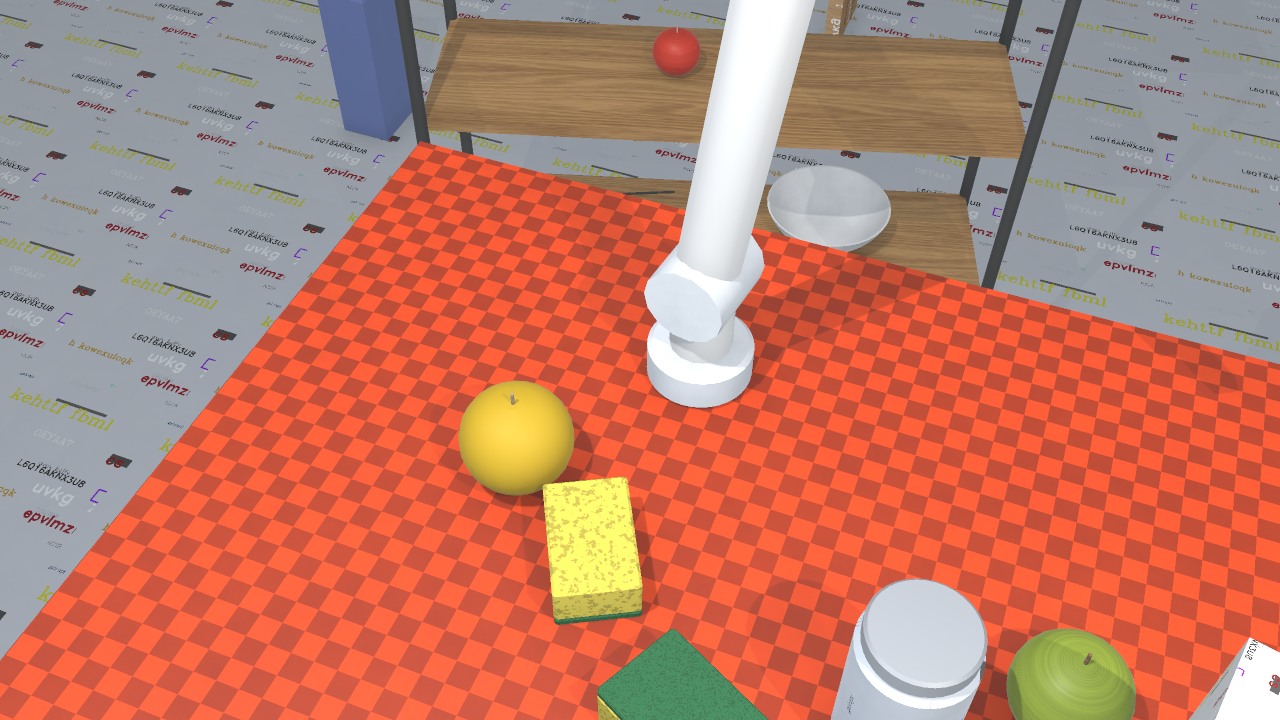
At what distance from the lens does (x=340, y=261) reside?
1.058 m

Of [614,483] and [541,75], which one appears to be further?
[541,75]

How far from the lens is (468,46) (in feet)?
5.734

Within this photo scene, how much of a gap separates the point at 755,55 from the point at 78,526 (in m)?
1.557

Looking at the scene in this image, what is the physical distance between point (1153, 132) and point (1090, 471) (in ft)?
6.183

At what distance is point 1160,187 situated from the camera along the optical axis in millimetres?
2448

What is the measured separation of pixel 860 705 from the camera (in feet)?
2.290

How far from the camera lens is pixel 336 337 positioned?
0.999 meters

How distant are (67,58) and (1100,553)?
100.29 inches

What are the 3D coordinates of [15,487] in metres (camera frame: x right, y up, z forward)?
(-0.976, -0.199, 1.945)

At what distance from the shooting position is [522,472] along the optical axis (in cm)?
85.1

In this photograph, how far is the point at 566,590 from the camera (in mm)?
801

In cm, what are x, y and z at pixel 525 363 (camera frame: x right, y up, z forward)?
(-9.0, -0.3, 98.2)

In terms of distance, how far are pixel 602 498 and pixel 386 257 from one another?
13.34 inches

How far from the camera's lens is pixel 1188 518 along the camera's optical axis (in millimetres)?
888

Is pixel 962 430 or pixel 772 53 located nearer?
pixel 772 53

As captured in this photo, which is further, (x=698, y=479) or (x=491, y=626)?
(x=698, y=479)

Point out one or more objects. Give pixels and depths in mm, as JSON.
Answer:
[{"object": "sponge", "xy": [592, 551], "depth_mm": 821}]
